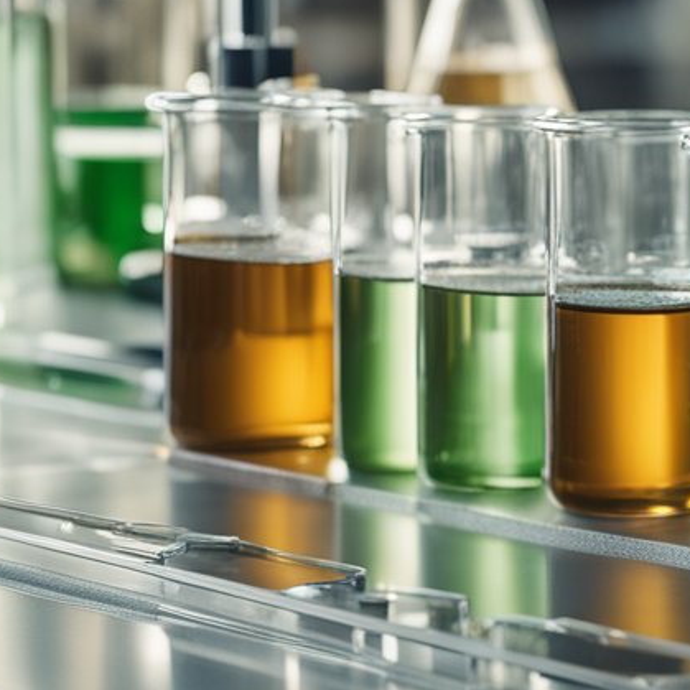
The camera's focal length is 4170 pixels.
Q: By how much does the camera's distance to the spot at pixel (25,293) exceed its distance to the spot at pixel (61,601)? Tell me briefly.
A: Approximately 428 mm.
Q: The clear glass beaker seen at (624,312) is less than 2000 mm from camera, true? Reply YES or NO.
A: YES
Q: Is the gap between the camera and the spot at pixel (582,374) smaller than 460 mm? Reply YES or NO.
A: NO
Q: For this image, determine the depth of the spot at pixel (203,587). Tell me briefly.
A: I'd estimate 1025 mm.
